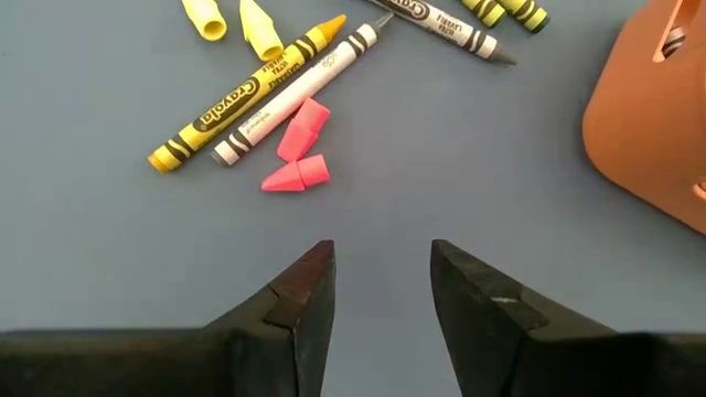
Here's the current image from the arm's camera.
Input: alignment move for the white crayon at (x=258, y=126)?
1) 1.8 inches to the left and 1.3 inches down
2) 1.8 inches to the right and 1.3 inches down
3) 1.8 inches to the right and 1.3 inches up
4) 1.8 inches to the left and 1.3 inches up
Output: 4) 1.8 inches to the left and 1.3 inches up
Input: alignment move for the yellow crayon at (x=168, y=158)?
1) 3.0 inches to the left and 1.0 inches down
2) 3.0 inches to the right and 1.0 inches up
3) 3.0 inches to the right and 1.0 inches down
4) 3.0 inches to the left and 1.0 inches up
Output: 4) 3.0 inches to the left and 1.0 inches up
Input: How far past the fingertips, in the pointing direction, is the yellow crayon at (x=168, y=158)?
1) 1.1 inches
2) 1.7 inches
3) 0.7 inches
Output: 1) 1.1 inches
